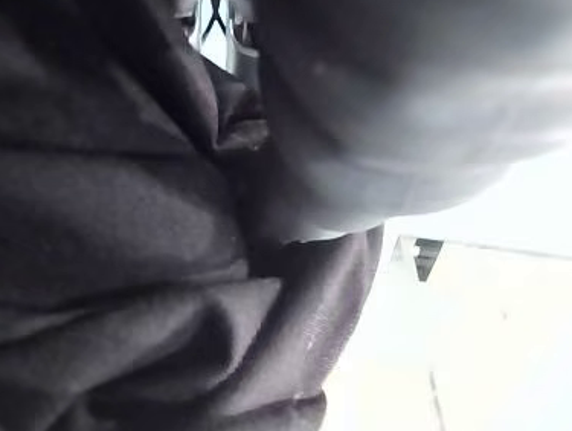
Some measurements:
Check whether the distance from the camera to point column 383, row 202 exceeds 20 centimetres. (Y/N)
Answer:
N
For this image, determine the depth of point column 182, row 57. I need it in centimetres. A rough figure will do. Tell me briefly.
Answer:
The depth of point column 182, row 57 is 8 centimetres.
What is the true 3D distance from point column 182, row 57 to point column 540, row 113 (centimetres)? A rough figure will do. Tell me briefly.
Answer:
Straight-line distance, point column 182, row 57 to point column 540, row 113: 5 centimetres.
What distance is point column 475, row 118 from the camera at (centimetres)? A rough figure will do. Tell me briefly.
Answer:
From the viewpoint of this photo, point column 475, row 118 is 7 centimetres away.
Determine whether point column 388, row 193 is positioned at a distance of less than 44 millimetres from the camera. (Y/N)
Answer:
N
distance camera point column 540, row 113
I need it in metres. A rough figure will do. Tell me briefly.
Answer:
The distance from the camera to point column 540, row 113 is 0.07 metres.
